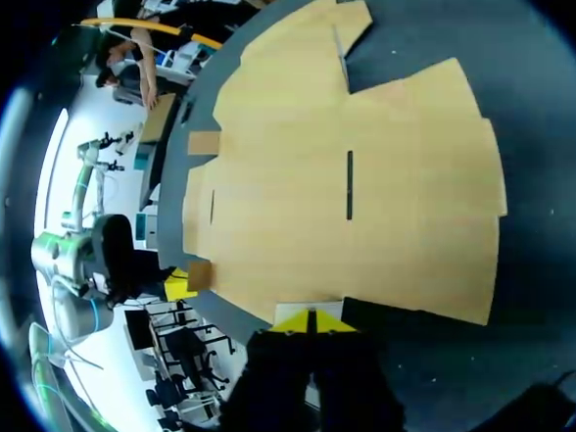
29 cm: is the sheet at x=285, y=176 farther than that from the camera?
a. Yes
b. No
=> b. No
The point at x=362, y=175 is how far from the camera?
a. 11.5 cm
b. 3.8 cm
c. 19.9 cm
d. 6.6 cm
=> a. 11.5 cm
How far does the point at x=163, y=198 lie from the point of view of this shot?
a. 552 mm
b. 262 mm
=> a. 552 mm
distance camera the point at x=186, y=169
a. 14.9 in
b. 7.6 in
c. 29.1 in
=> a. 14.9 in
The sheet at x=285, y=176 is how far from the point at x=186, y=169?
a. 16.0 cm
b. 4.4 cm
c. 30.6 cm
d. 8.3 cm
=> c. 30.6 cm
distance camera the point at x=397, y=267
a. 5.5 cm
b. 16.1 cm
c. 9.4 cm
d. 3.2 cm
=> c. 9.4 cm
